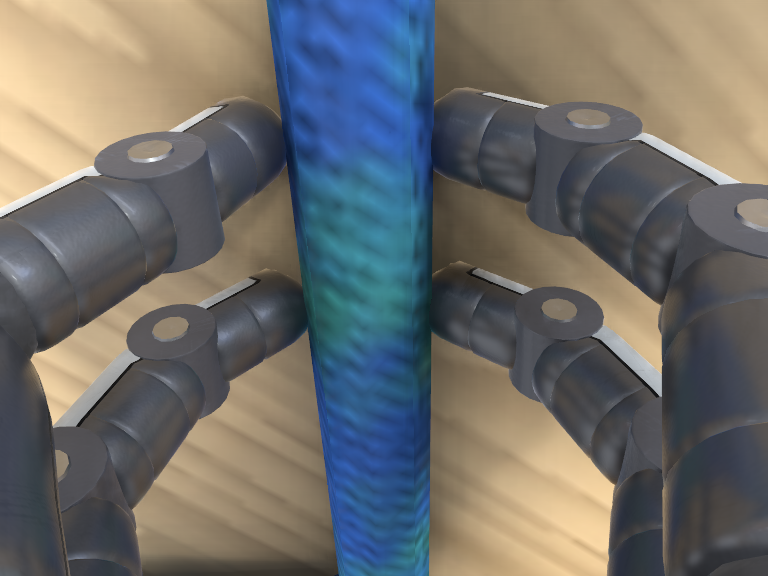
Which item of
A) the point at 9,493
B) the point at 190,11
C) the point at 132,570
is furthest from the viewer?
the point at 190,11

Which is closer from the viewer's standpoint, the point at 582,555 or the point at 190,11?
the point at 190,11

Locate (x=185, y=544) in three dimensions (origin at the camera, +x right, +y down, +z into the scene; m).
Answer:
(-0.062, 0.080, 0.215)

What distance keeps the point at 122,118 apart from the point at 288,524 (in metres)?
0.13

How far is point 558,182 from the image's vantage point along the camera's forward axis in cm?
10.4

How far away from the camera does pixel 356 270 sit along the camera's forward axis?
119mm

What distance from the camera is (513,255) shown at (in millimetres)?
147

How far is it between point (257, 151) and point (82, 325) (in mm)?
39

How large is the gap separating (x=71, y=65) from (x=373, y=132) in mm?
62

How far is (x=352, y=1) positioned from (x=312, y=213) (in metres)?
0.04

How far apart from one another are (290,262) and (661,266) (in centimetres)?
8.5

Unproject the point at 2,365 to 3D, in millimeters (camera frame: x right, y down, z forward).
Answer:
(-37, 7, 66)

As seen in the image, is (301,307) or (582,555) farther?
(582,555)

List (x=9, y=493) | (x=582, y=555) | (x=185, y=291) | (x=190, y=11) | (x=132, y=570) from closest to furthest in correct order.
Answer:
(x=9, y=493) < (x=132, y=570) < (x=190, y=11) < (x=185, y=291) < (x=582, y=555)

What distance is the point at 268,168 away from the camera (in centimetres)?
11.6

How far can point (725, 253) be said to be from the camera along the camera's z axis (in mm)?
75

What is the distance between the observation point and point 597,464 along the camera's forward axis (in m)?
0.11

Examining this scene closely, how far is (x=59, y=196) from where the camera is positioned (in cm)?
8.9

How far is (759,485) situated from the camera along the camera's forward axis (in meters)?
0.05

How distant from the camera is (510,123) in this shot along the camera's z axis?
0.11 metres

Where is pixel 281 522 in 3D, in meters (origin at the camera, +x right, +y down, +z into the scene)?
(-0.031, 0.070, 0.206)

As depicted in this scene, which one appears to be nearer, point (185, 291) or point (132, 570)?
point (132, 570)
